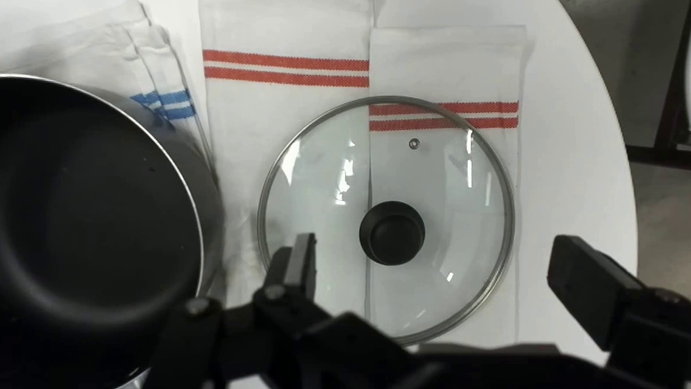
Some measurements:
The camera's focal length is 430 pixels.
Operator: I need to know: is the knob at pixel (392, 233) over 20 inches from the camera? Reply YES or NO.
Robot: NO
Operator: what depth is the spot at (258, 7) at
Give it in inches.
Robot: 15.1
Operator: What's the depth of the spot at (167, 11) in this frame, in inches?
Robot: 15.1
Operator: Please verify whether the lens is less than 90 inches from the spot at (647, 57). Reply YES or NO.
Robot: YES
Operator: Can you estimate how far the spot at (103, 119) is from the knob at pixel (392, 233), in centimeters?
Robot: 28.2
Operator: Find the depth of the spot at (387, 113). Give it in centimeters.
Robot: 40.4
